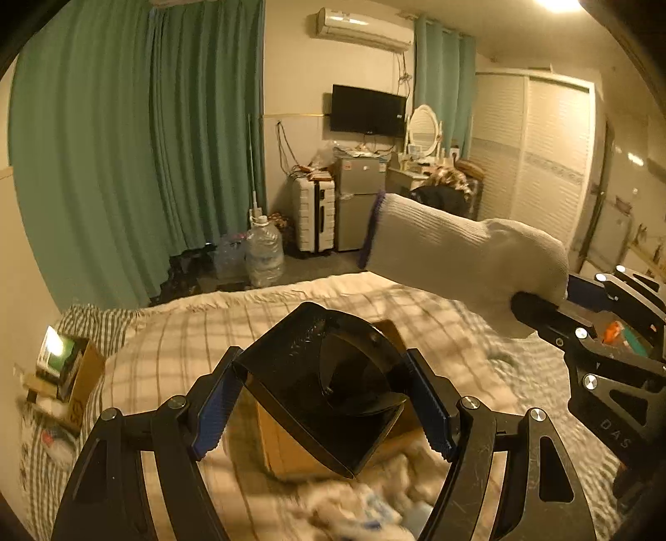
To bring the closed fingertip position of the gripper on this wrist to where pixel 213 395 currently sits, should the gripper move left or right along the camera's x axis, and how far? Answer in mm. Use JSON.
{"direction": "left", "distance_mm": 35}

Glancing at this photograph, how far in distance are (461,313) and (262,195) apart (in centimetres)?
203.4

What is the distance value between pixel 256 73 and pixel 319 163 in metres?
0.975

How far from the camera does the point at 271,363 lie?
85 millimetres

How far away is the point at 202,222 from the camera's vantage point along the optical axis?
2.107 metres

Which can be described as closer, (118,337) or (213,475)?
(213,475)

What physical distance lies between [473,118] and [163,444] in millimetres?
3290

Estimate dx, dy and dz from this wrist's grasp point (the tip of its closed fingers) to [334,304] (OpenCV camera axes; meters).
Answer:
(0.027, 0.011, 0.453)

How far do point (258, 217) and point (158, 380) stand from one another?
1509mm

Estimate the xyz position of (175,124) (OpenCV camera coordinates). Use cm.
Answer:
(-122.4, -132.4, 154.7)

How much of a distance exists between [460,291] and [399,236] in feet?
0.144

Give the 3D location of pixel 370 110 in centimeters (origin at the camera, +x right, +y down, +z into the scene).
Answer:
(41.6, -154.3, 185.3)

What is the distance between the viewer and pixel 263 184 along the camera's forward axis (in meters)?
2.063

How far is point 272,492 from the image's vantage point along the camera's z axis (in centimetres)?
24.9

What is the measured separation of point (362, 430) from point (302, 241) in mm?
1983

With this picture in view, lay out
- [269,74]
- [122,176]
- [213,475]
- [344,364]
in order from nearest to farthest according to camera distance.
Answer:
[344,364] < [213,475] < [122,176] < [269,74]

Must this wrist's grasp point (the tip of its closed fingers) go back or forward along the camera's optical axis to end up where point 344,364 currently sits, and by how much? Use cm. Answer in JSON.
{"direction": "back", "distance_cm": 4.1}

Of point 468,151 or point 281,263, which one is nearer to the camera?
point 281,263

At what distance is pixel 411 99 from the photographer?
1908 millimetres

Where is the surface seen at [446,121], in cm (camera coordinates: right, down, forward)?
(129.4, -171.1, 204.8)

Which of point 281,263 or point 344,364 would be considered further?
point 281,263

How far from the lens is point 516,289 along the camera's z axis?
0.101m

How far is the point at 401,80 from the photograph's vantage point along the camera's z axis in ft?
5.850

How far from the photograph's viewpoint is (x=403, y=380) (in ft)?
0.299

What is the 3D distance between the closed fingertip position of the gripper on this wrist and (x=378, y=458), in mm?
289

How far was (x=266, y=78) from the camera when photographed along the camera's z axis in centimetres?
155.2

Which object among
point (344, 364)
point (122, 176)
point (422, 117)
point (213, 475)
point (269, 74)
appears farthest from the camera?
point (422, 117)
